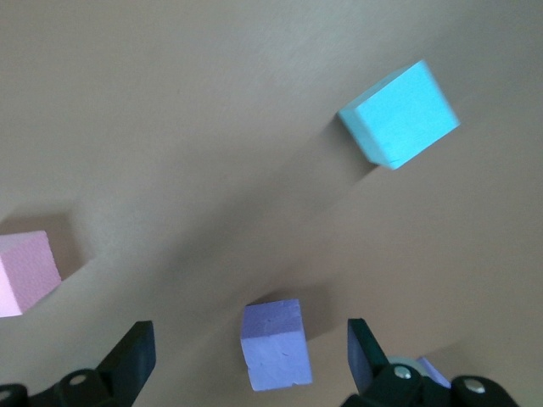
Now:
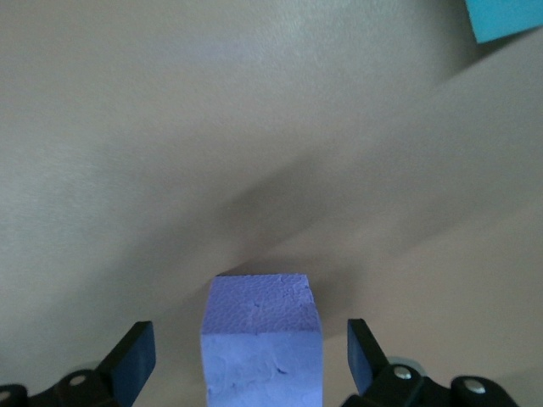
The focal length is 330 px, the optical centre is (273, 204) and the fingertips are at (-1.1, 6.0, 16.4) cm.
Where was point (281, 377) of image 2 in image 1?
[285, 357]
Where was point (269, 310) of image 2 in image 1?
[275, 322]
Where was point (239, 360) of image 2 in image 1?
[262, 351]
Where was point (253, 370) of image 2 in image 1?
[270, 355]
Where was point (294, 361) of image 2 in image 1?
[291, 348]
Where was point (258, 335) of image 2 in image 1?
[270, 336]
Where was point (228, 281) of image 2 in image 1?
[253, 308]
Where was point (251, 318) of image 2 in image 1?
[266, 328]
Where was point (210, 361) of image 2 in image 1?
[247, 353]
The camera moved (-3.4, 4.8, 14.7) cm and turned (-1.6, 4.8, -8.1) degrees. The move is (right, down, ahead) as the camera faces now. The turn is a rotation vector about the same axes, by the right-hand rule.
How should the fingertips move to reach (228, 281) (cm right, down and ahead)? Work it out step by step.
Match in image 1: (253, 308)
Lens distortion: small, but the point shifts too little to triangulate reliably
Estimated depth ~ 19.9 cm
Right of the camera = (x - centre x) * depth / focal length = (228 - 273) * 19.9 / 330 = -2.7 cm
Down from the camera = (y - centre y) * depth / focal length = (281 - 204) * 19.9 / 330 = 4.6 cm
Offset = (right, down, depth) - fingertips = (-2.7, 4.6, 19.9) - (-1.1, 6.0, 16.4) = (-1.6, -1.4, 3.5) cm
Between the fingers? no
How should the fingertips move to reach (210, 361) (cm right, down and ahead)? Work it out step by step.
Match in image 1: (247, 353)
Lens distortion: small
Corrected for the turn = (247, 353) rotated by (1.6, -4.8, 8.1) degrees = (199, 337)
Disparity in y = 337 - 361 = -24 px
Pixels from centre = 337 - 204 = 133 px
Depth = (focal length * move down - pixels from centre * move ahead) / disparity = (330 * 4.8 - 133 * 14.7) / (-24) = (1584 - 1955.1) / (-24) = -371.1 / (-24) = 15.5 cm
Right of the camera = (x - centre x) * depth / focal length = (210 - 273) * 15.5 / 330 = -3.0 cm
Down from the camera = (y - centre y) * depth / focal length = (361 - 204) * 15.5 / 330 = 7.4 cm
Offset = (right, down, depth) - fingertips = (-3.0, 7.4, 15.5) - (-1.1, 6.0, 16.4) = (-1.9, 1.4, -0.9) cm
Between the fingers? maybe
